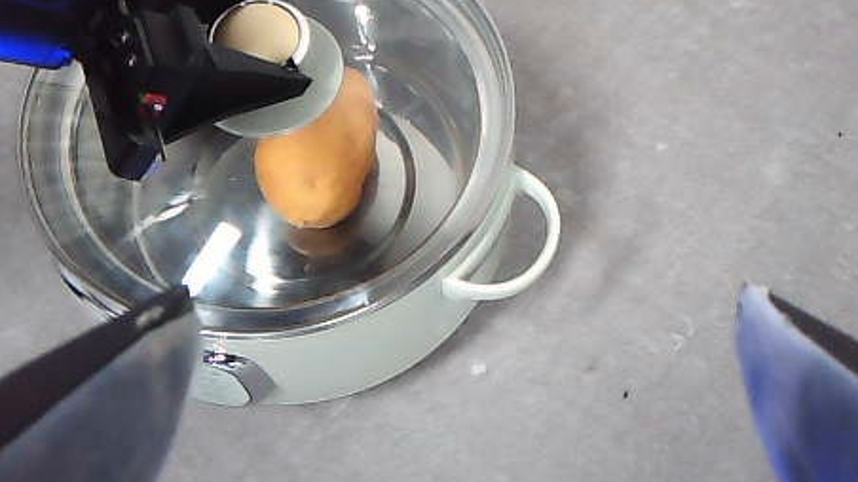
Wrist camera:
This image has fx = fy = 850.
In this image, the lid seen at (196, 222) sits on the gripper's left.
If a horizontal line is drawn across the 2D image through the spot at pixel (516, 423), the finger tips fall above it.
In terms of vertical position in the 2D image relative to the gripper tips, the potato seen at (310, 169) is further up.
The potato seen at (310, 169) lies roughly 326 mm from the fingertips.
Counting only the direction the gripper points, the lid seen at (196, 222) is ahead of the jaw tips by 331 mm.
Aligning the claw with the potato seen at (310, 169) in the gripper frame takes 83 mm to the left and 105 mm down.
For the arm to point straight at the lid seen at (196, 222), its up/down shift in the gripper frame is 153 mm down.
